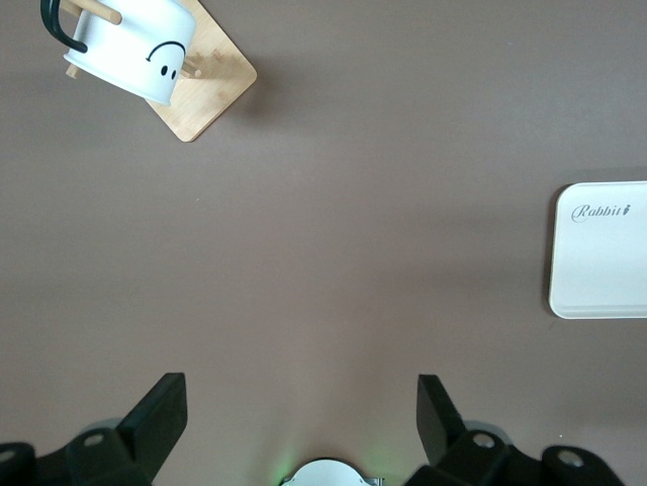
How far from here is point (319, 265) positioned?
2.150 ft

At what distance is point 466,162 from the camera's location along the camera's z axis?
61.0 centimetres

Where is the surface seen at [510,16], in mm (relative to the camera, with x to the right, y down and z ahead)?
(268, -337, 567)

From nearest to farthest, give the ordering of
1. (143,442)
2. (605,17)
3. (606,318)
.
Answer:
(143,442)
(605,17)
(606,318)

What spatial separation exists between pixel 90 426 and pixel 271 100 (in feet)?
2.26

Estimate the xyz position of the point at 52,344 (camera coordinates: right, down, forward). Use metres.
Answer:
(-0.504, 0.179, 0.713)

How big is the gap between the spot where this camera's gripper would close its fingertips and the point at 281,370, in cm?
55.8

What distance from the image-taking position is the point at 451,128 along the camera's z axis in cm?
60.2

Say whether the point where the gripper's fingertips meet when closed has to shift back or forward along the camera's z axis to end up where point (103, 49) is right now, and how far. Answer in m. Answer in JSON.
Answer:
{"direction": "forward", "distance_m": 0.166}

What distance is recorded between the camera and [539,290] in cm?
64.1

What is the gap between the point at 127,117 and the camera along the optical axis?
0.63m

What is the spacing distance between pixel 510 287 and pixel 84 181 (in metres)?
0.73

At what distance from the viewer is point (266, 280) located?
66.6 centimetres

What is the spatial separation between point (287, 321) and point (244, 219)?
19.0cm

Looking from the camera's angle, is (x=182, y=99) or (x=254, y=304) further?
(x=254, y=304)

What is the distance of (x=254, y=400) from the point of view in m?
0.71

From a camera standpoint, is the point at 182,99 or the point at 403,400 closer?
the point at 182,99

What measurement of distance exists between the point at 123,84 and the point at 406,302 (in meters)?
0.50

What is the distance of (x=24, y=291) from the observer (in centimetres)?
69.5

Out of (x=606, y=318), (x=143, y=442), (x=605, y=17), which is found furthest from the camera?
(x=606, y=318)

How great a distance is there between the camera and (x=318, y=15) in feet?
1.91

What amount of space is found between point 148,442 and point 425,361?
0.62 metres

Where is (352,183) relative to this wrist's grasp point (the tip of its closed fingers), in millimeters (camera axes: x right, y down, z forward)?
(51, -164, 463)

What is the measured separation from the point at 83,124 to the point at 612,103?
2.712 feet

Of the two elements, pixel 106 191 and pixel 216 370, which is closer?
pixel 106 191

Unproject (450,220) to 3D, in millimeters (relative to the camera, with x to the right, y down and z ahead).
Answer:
(199, -43, 629)

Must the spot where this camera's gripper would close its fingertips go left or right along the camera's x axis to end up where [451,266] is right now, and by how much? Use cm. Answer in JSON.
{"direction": "right", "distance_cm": 21.5}
